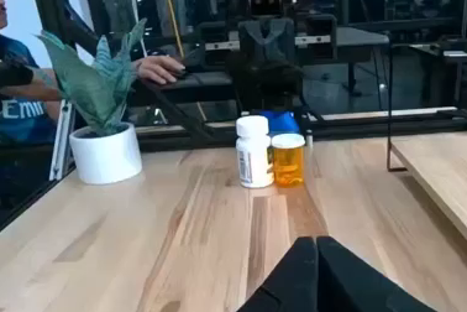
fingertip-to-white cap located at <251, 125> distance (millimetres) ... 440
